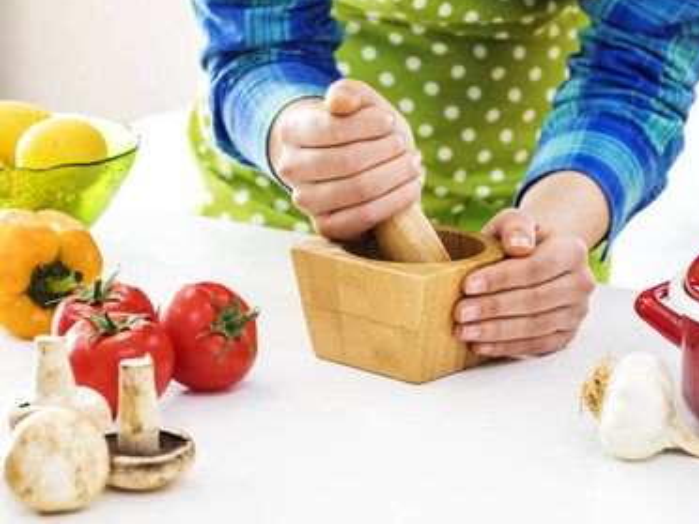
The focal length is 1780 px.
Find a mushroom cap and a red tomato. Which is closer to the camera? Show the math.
Mushroom cap: at (151, 464), depth ≈ 100.2 cm
Red tomato: at (209, 335), depth ≈ 116.4 cm
Compare the depths: 100.2 < 116.4
Closer: mushroom cap
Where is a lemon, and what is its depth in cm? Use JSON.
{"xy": [61, 143], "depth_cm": 141.8}
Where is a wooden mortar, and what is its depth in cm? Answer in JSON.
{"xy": [391, 297], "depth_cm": 118.6}
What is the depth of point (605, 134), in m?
1.519
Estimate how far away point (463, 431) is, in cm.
112.3
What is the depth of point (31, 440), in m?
0.962
